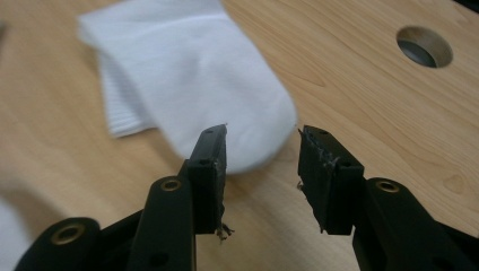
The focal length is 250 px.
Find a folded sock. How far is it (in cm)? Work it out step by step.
Location: (186, 85)
Edges: (108, 110), (264, 60)
Apparent span = sqrt((264 - 108)^2 + (110 - 60)^2) = 164 px
Actual span: about 10.7 cm
Distance from the camera = focal length * actual span / apparent span = 250 * 10.7 / 164 = 16.3 cm
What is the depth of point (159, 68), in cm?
16.1
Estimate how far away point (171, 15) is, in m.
0.183
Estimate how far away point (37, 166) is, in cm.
13.7
